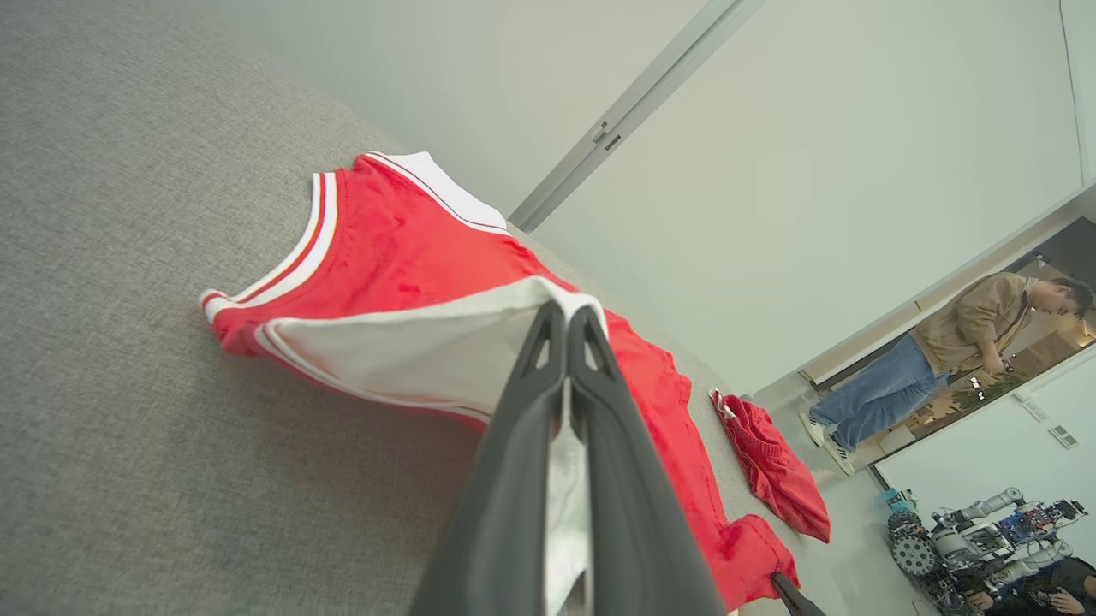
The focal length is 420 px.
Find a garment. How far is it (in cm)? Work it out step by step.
Location: (896, 383)
Endpoints: (835, 430), (926, 359)
Span in the image = sqrt((926 - 835)^2 + (430 - 359)^2) = 115 px
True span ≈ 69.5 cm
Depth = focal length * true span / span in the image = 420 * 69.5 / 115 = 253.8 cm
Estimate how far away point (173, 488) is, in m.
0.137
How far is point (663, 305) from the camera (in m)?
1.014
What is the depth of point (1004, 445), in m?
2.515
